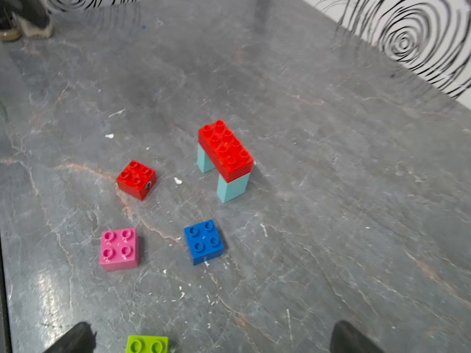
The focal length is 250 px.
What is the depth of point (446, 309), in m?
0.246
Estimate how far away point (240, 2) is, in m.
0.602
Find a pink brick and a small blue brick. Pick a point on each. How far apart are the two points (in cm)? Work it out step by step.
Pink brick: at (118, 244), depth ≈ 23.8 cm
Small blue brick: at (202, 237), depth ≈ 24.8 cm
Offset in the image plane ≈ 8.0 cm
Depth offset = 24.8 − 23.8 = 1.0 cm
Total distance = √(offset in the image plane² + depth offset²) = √(8.0² + 1.0²) = 8.1 cm
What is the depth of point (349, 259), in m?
0.267
